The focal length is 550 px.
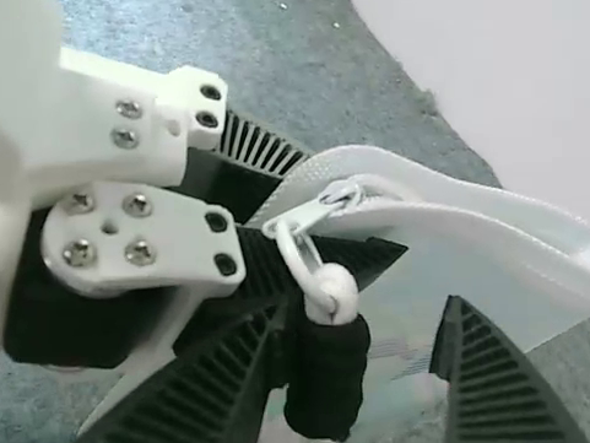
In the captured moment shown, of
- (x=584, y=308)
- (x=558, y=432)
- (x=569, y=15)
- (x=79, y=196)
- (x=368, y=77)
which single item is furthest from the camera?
(x=368, y=77)

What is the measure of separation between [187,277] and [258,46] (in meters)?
0.477

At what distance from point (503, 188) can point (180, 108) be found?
470 mm

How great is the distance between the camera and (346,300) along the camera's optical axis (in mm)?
127

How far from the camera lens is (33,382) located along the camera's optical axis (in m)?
0.296

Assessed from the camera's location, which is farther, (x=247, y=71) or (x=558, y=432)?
(x=247, y=71)

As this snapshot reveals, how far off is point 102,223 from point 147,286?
0.049ft

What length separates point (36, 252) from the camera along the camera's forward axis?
0.348 ft

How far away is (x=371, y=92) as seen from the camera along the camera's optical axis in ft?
1.860

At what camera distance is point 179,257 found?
0.369 feet

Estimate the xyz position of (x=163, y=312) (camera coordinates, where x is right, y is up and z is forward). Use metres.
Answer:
(-0.028, -0.019, 0.122)

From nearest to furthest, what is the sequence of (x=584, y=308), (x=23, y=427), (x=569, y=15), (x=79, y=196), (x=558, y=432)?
(x=558, y=432)
(x=79, y=196)
(x=584, y=308)
(x=23, y=427)
(x=569, y=15)

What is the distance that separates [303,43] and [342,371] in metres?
0.505

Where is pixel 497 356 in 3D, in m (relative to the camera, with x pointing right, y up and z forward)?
(0.039, -0.026, 0.106)

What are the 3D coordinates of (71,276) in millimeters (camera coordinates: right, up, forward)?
(-40, -10, 102)

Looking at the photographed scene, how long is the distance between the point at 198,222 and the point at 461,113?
20.49 inches

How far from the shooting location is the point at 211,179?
150 millimetres

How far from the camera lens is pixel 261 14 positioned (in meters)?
0.589

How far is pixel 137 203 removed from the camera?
11.6 cm

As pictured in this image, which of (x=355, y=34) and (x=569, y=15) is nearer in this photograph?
(x=569, y=15)

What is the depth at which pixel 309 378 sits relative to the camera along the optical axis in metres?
0.131

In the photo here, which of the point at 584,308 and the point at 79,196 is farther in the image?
the point at 584,308

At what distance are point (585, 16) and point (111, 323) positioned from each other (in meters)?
0.493
